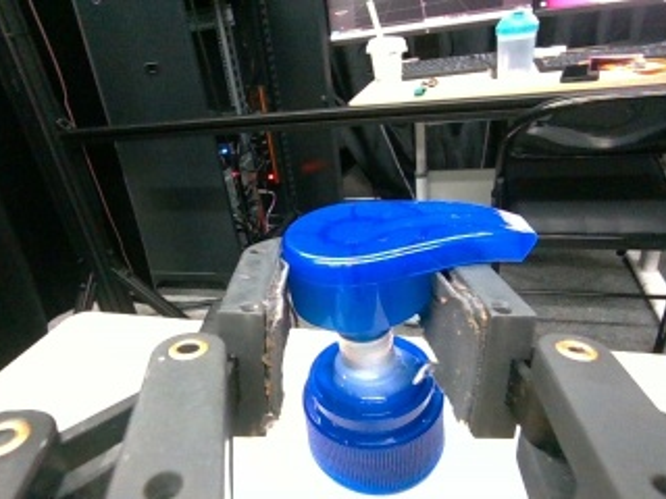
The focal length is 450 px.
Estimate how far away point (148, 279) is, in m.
1.64
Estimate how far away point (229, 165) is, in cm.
186.5
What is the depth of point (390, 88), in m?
1.22
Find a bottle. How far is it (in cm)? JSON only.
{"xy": [519, 25], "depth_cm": 98.8}
